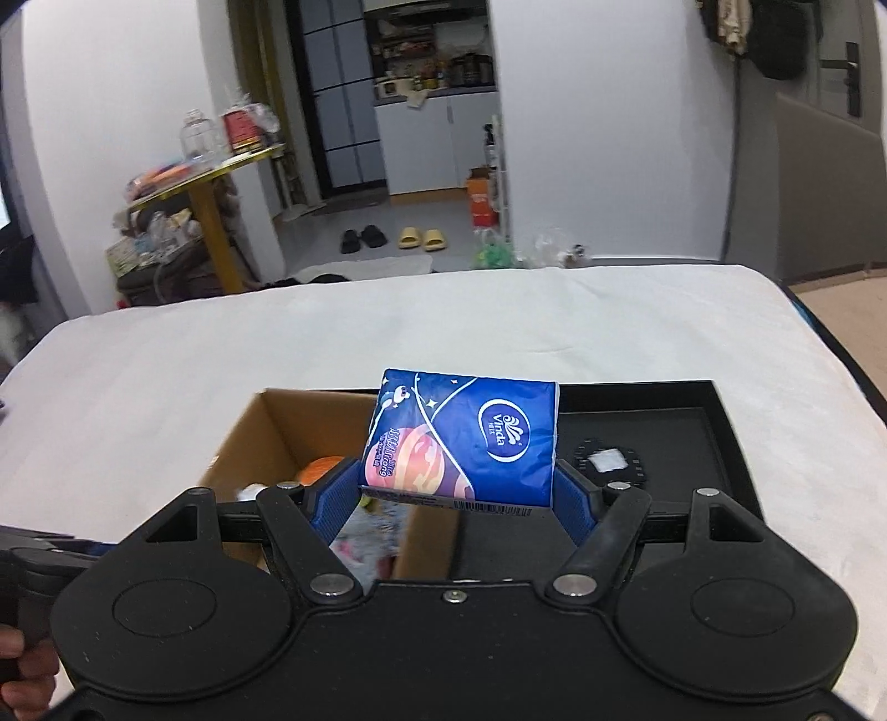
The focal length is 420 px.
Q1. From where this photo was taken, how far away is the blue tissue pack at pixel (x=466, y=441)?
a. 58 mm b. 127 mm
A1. b. 127 mm

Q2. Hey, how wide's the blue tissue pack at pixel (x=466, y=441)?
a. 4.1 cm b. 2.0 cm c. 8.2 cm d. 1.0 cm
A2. a. 4.1 cm

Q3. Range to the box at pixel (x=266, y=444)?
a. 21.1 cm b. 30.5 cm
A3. b. 30.5 cm

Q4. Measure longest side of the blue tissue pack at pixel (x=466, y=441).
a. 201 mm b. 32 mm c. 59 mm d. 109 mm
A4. c. 59 mm

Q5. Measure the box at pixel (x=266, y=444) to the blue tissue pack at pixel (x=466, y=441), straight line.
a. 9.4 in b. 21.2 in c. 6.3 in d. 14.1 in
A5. a. 9.4 in

